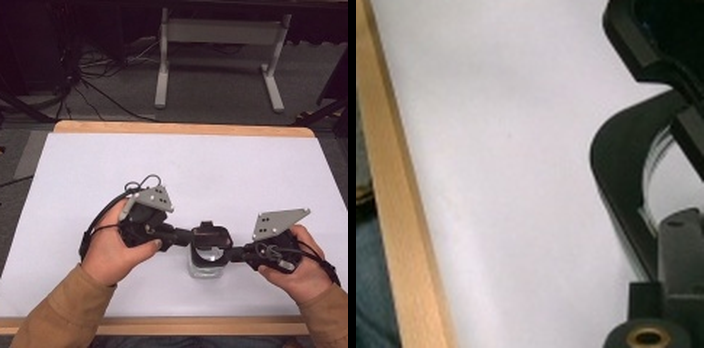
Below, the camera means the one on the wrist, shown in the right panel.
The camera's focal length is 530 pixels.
Input: Is the camera more than 29 cm away from the black collar at pixel 632,184? Write 1 for yes and 0 for no.
Output: 0
Input: What's the camera depth reading for the point at 639,10 in centimeters?
Output: 13.0 cm
Input: Need the farther of the point at 661,312 and the point at 557,81 from the camera.
Output: the point at 557,81
Input: The point at 620,98 and the point at 690,182: which of them is farther from the lens?
Output: the point at 620,98
